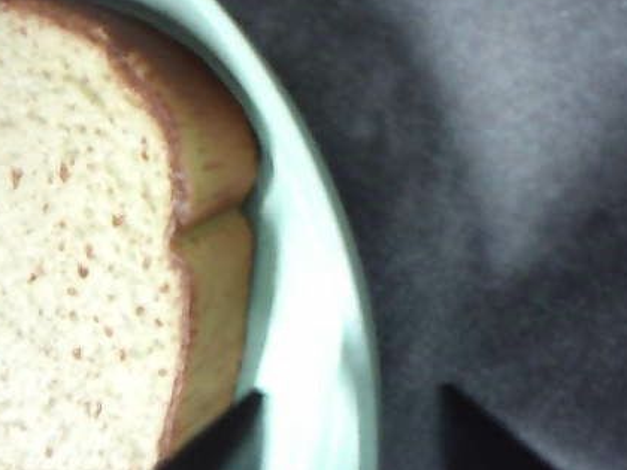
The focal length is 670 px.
Q1. the plate at (326,340) vs the surface at (18,421), which is further away
A) the surface at (18,421) B) the plate at (326,340)
A1. A

Q2. Guess how far the surface at (373,78) is from the lens.
A) 99.3 cm B) 12.6 cm C) 49.8 cm D) 25.0 cm
A2. B

Q3. What is the distance between the camera and the surface at (142,87)?
A) 13.1 cm B) 39.3 cm C) 7.6 cm D) 22.7 cm
A3. A

Q4. Compute the norm of the vector from the surface at (142,87) to the plate at (326,340).
A) 6.1 cm B) 3.6 cm
A4. A

Q5. Distance of the surface at (203,255) from the lens?
A) 13.5 cm B) 19.9 cm
A5. A

Q6. Let me check the distance from the surface at (187,331) to the surface at (203,255).
A6. 1.6 cm

Q7. Distance of the surface at (357,2) from camera < 8 cm?
A) No B) Yes
A7. A

Q8. Compute the norm of the vector from the surface at (409,82) to the surface at (18,421).
A) 13.0 cm B) 3.6 cm C) 5.5 cm D) 8.4 cm
A8. A

